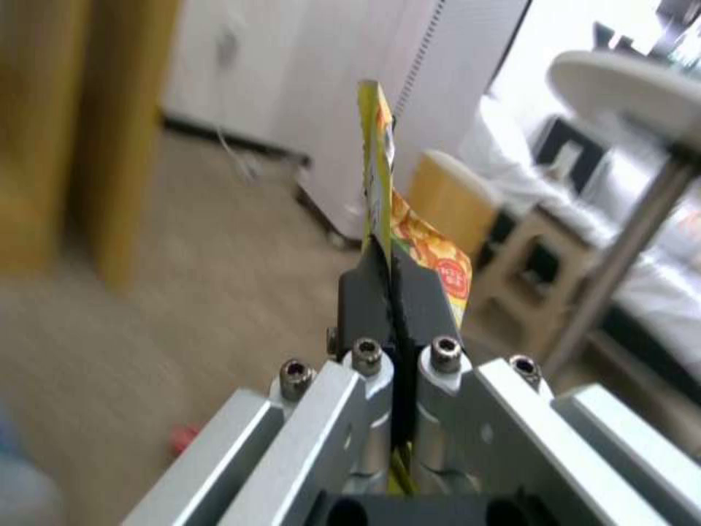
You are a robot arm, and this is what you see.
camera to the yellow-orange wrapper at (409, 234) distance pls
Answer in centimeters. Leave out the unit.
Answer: 15.6
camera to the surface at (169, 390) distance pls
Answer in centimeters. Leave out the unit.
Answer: 55.6
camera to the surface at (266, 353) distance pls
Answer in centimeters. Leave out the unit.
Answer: 73.6
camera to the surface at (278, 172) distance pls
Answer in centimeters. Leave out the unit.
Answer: 152.6
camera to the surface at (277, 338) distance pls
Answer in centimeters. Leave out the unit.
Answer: 78.7
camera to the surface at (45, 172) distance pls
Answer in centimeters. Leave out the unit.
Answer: 51.4
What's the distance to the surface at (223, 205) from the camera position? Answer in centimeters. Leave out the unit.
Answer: 106.1
